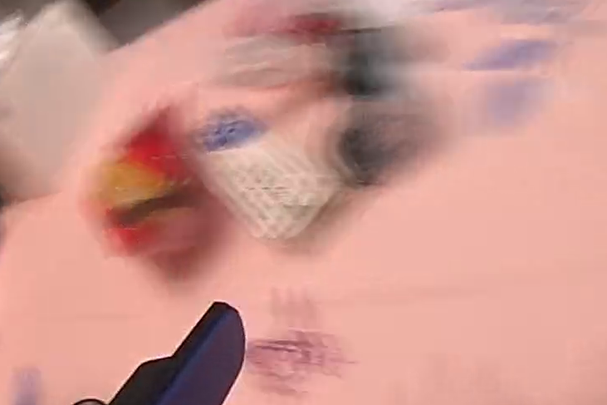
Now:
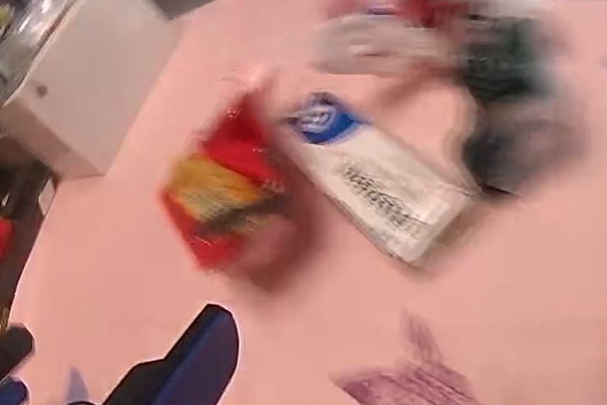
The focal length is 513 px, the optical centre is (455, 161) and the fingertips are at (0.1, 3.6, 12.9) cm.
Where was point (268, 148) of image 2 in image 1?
[176, 150]
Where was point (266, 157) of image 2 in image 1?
[181, 161]
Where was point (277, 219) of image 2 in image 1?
[188, 213]
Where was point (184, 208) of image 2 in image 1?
[108, 205]
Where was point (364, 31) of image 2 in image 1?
[265, 50]
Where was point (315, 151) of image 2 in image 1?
[222, 155]
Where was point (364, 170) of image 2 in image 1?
[259, 167]
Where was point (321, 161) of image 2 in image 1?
[226, 162]
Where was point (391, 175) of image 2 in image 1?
[280, 171]
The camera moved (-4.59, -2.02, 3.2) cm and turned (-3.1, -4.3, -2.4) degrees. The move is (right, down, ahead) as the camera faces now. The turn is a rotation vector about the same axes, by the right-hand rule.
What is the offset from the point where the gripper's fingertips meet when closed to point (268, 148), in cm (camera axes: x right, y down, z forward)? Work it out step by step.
In image 1: (176, 150)
Lens distortion: too large to triangulate
Depth by eye ≈ 23.5 cm
Right of the camera ≈ -9.0 cm
Down from the camera ≈ -0.6 cm
From the fingertips = (right, down, depth) − fingertips = (-9.0, -0.6, 23.5) − (0.1, 3.6, 12.9) = (-9.1, -4.2, 10.6) cm
Would closing now pinch that exact spot? no
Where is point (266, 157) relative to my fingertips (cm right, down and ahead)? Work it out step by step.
In image 1: (181, 161)
Lens distortion: too large to triangulate
Depth by eye ≈ 23.3 cm
Right of the camera ≈ -9.0 cm
Down from the camera ≈ -0.2 cm
From the fingertips = (right, down, depth) − fingertips = (-9.0, -0.2, 23.3) − (0.1, 3.6, 12.9) = (-9.1, -3.8, 10.4) cm
Would closing now pinch that exact spot? no
